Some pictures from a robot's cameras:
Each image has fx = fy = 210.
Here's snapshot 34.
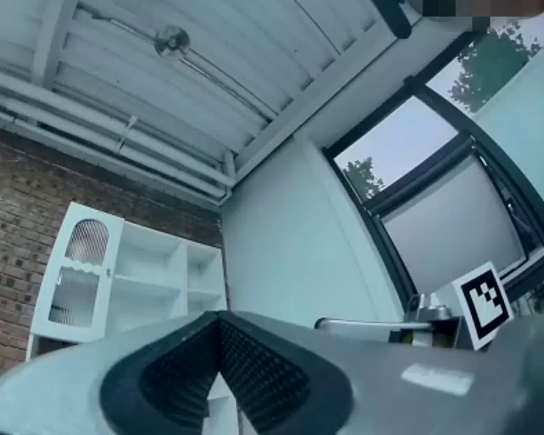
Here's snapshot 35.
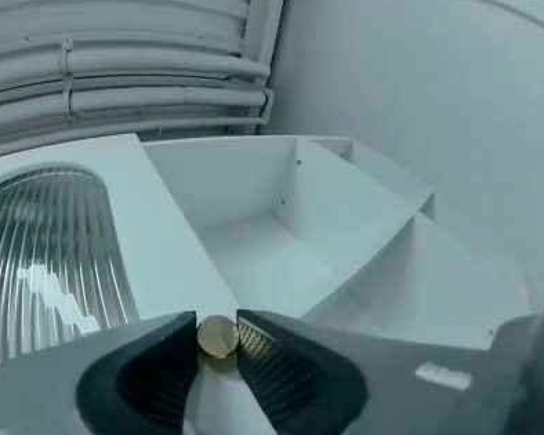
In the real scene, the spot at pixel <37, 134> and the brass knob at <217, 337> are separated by 1.0m, point to point.
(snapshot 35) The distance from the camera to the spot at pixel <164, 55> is 0.6m.
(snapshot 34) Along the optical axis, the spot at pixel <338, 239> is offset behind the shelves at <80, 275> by 0.6m.
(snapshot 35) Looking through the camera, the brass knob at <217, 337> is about 0.1m away.
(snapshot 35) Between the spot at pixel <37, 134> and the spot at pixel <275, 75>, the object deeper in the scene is the spot at pixel <275, 75>.
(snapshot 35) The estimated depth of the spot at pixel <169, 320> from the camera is 0.1m.
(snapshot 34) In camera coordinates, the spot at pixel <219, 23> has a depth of 1.1m.
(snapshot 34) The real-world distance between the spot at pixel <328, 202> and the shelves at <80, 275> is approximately 1.5m.
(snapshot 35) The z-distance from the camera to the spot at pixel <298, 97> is 1.2m.
